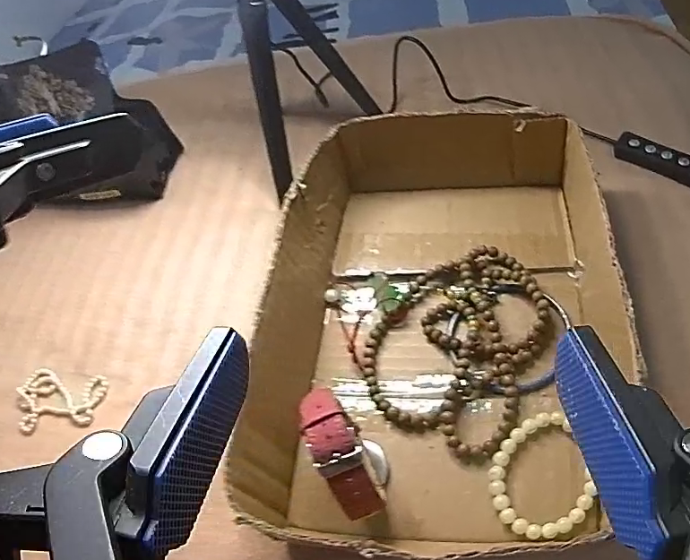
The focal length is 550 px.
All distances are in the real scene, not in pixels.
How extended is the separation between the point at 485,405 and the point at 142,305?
0.25 m

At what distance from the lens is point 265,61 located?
1.201ft

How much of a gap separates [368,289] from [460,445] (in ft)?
0.39

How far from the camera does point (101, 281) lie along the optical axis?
1.338ft

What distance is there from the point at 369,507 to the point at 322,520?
0.05m

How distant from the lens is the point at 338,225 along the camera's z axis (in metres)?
0.38

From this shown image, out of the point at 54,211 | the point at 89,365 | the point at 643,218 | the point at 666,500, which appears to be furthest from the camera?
the point at 54,211

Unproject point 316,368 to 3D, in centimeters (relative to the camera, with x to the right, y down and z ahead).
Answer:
(-1.7, 5.2, 32.0)

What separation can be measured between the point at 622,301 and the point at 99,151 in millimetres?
223

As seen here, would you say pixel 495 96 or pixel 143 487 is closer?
pixel 143 487

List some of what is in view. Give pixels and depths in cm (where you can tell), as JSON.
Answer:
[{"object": "red-strap watch", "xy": [338, 448], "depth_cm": 22.4}, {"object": "shallow cardboard box", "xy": [593, 170]}, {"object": "black tripod", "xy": [271, 99], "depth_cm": 38.1}, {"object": "cream bead bracelet", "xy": [539, 479]}, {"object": "small green pendant", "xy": [387, 291], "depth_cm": 33.5}, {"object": "pearl necklace", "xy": [60, 396]}]

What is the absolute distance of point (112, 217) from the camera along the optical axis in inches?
17.88

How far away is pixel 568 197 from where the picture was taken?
33.6 cm

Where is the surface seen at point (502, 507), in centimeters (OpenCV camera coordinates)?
(7.1, 11.1, 24.0)

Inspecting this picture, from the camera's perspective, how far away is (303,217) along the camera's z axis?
0.33 m

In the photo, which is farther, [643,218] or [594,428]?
[643,218]

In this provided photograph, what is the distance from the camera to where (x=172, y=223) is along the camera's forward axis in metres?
0.43

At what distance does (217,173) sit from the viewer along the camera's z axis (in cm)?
46.1
